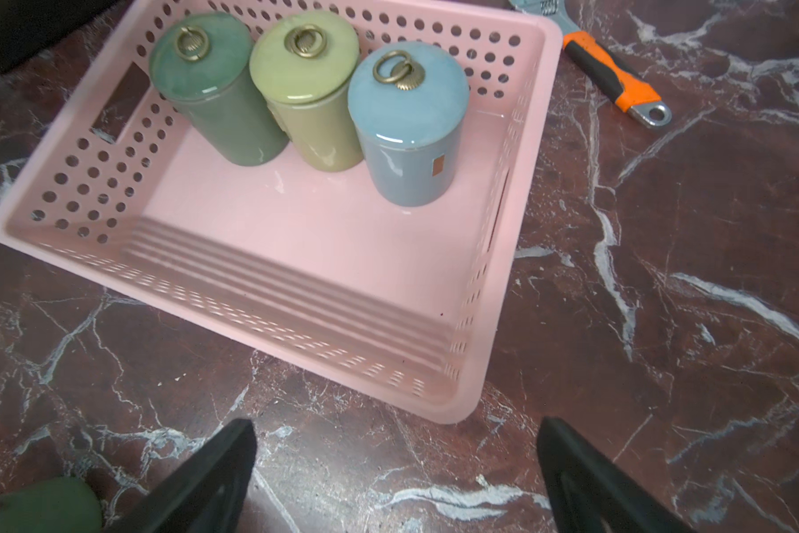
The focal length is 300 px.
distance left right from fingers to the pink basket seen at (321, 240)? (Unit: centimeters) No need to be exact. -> left 7 centimeters
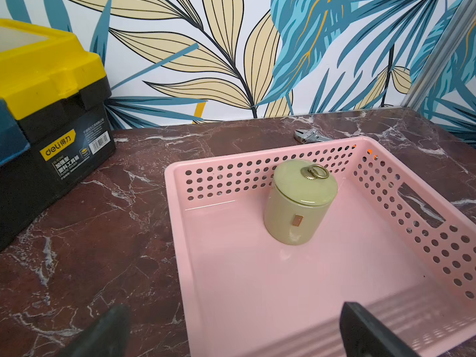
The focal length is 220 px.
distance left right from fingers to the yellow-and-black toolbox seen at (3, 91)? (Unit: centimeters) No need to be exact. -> left 24 centimeters
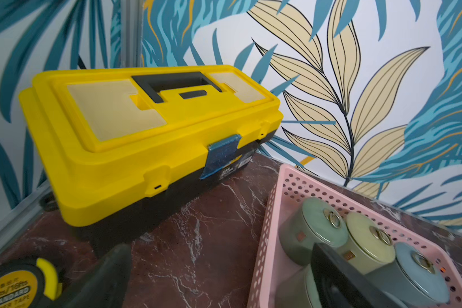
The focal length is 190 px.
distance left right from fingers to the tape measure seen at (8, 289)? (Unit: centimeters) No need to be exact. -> left 21 centimeters
